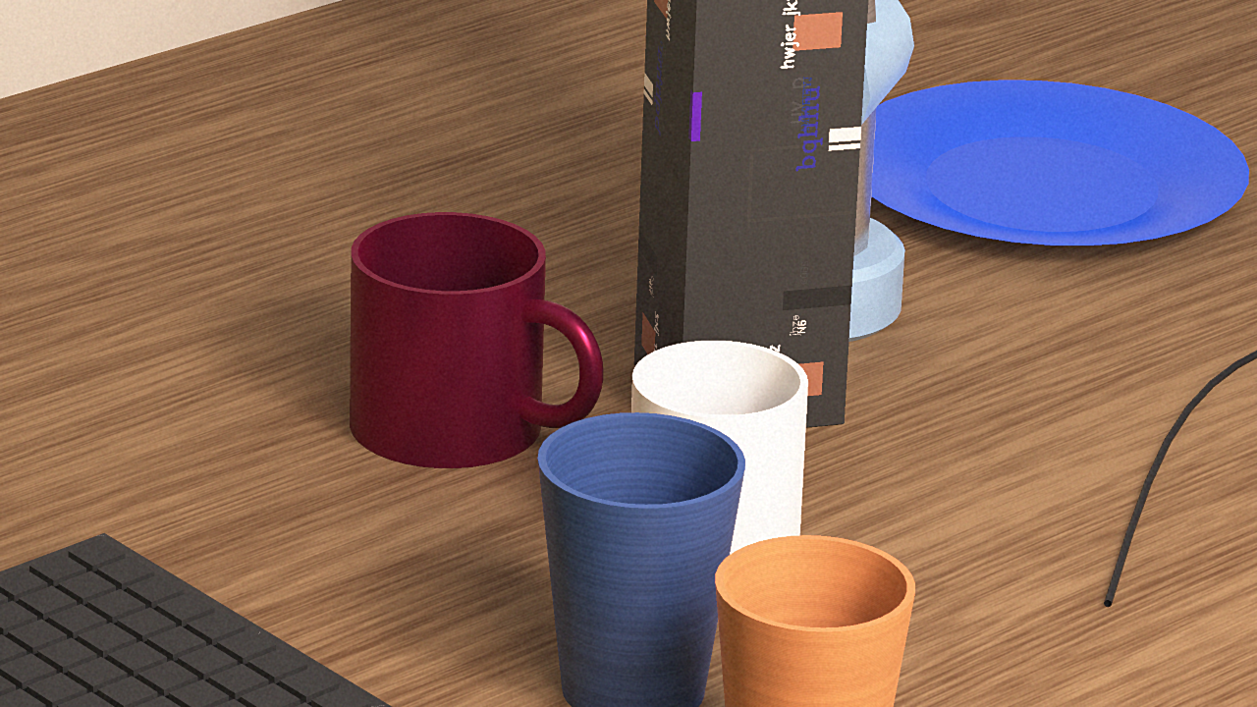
1. What's the z-distance of the plate at column 1052, row 163 from the camera? Round it.
around 2.3 m
2. For a 0.2 m opening, is the mug at column 456, row 342 narrow enough? (yes/no)
yes
3. Let me know the depth of the mug at column 456, row 342. Round it.
around 2.0 m
